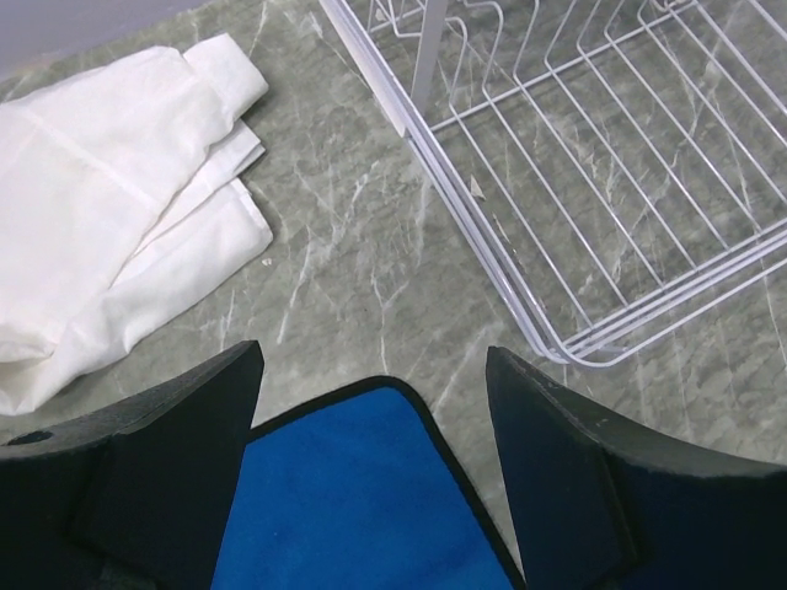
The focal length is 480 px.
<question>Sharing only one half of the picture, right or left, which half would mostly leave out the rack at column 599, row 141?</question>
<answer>Left.</answer>
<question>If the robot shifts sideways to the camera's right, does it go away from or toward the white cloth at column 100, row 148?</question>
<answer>Away from.</answer>
